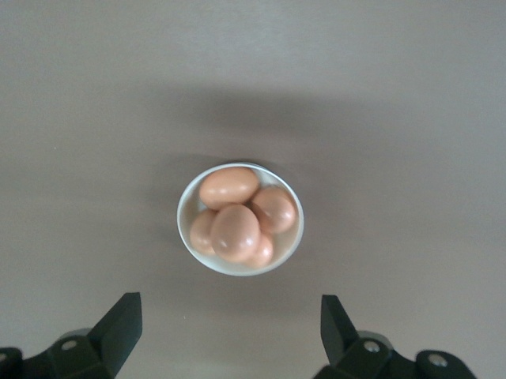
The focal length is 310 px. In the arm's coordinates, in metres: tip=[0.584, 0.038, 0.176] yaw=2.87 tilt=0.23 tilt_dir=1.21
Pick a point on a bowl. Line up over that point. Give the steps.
Bowl: at (190, 205)
Going straight down, the gripper lands at: (244, 210)
Offset right in the image ≈ -0.054 m
Offset up in the image ≈ -0.004 m
Image right, in the arm's axes = (cos(yaw), sin(yaw)) = (cos(2.87), sin(2.87)) = (-0.963, 0.268)
Image up, in the arm's axes = (-sin(yaw), cos(yaw)) = (-0.268, -0.963)
Move = offset right · image right + offset up · image up = -0.054 · (-0.963, 0.268) + (-0.004) · (-0.268, -0.963) = (0.053, -0.011) m
Target = tip + move = (0.584, 0.038) + (0.053, -0.011) = (0.637, 0.027) m
Distance to move = √(0.053² + (-0.011)²) = 0.054 m
Lined up before the move (within 0.02 m)? 0.054 ≥ 0.02, so no
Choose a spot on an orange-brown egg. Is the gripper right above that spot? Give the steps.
Orange-brown egg: at (273, 207)
Going straight down, the gripper lands at: (244, 210)
Offset right in the image ≈ 0.027 m
Offset up in the image ≈ 0.000 m
Image right, in the arm's axes = (cos(yaw), sin(yaw)) = (cos(2.87), sin(2.87)) = (-0.963, 0.268)
Image up, in the arm's axes = (-sin(yaw), cos(yaw)) = (-0.268, -0.963)
Move = offset right · image right + offset up · image up = 0.027 · (-0.963, 0.268) + 0.000 · (-0.268, -0.963) = (-0.026, 0.007) m
Target = tip + move = (0.584, 0.038) + (-0.026, 0.007) = (0.558, 0.045) m
Distance to move = √((-0.026)² + 0.007²) = 0.027 m
Lined up (within 0.02 m)? 0.027 ≥ 0.02, so no
